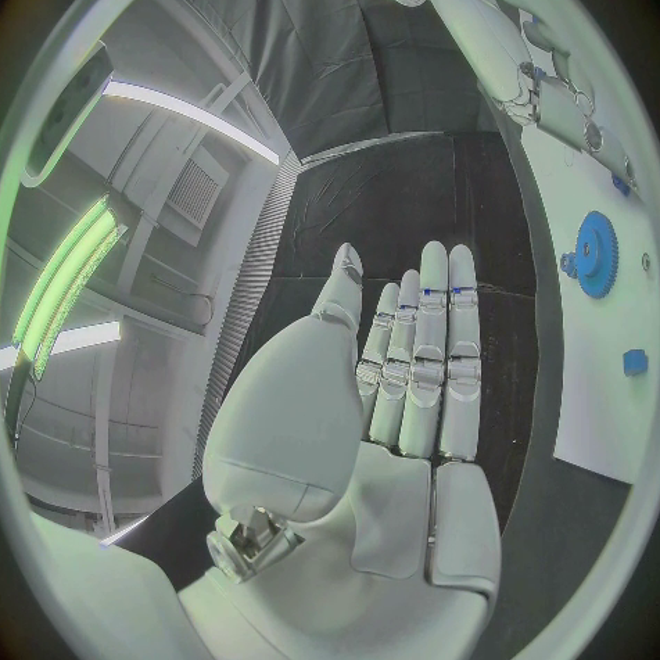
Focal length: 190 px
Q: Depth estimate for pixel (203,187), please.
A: 171.6 cm
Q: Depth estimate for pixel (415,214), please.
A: 74.4 cm
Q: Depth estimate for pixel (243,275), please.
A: 148.0 cm
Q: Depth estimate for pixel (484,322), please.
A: 49.9 cm
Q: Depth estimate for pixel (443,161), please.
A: 71.3 cm
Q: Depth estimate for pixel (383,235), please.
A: 81.3 cm
